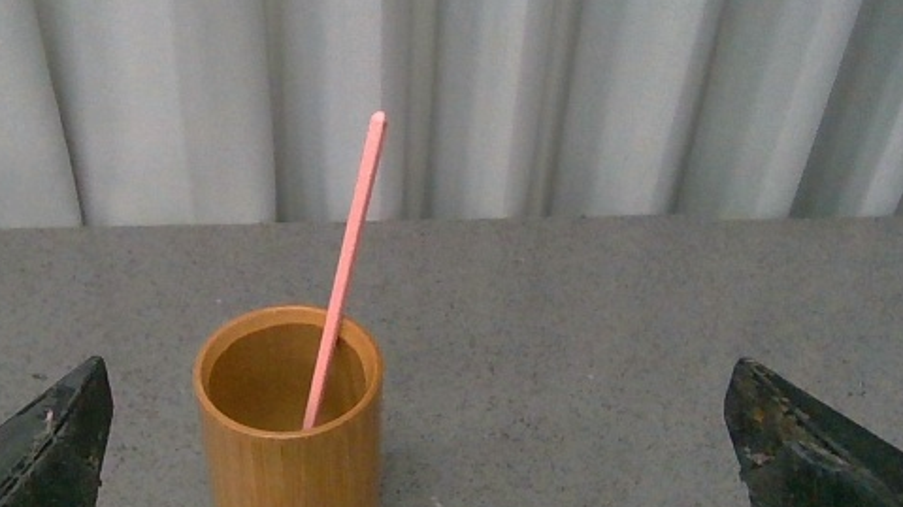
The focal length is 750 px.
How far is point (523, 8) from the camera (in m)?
0.580
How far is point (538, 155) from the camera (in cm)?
67.5
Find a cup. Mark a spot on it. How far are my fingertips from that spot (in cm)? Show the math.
Where the fingertips would meet: at (400, 377), depth ≈ 10.0 cm
Cup: at (293, 487), depth ≈ 30.1 cm
Forward = object depth - fingertip depth = 30.1 - 10.0 = 20.1 cm
Right of the fingertips ≈ -2.8 cm
Down from the fingertips ≈ 8.9 cm
Straight-line distance = sqrt(forward^2 + right^2 + down^2) = sqrt(20.1^2 + (-2.8)^2 + 8.9^2) = 22.2 cm
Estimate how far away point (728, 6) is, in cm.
61.7
